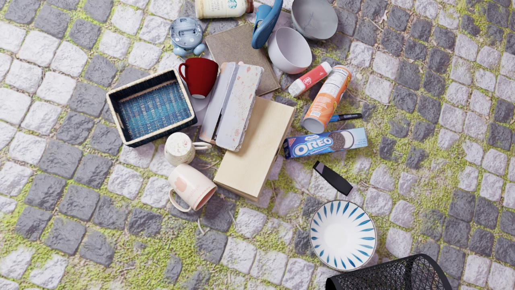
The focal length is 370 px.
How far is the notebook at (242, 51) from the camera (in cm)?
103.5
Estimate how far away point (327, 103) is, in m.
0.983
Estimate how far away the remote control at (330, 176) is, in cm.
102.5
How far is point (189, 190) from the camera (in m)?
0.882
